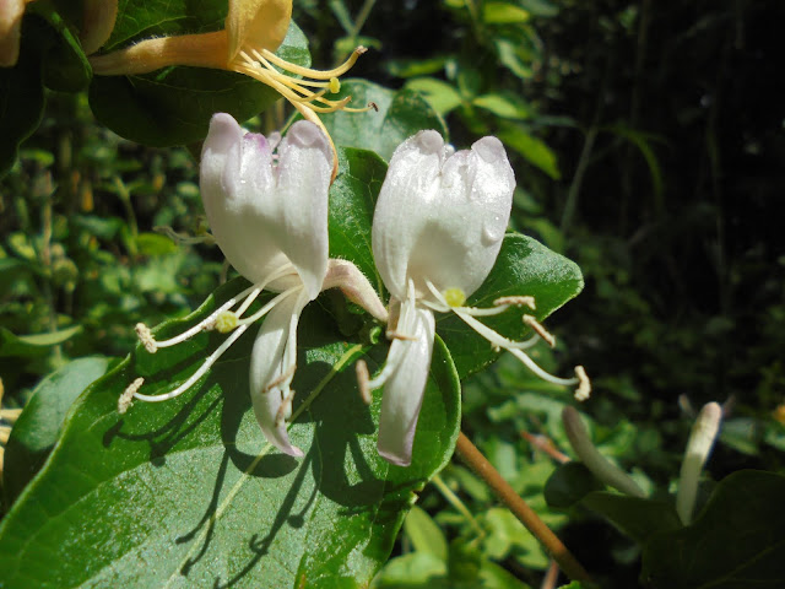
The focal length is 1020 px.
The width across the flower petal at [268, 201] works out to 0.5 inches.
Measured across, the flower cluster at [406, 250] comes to 1.5 inches.
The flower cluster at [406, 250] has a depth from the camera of 3.9 inches.
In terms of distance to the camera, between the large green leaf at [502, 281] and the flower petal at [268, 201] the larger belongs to the large green leaf.
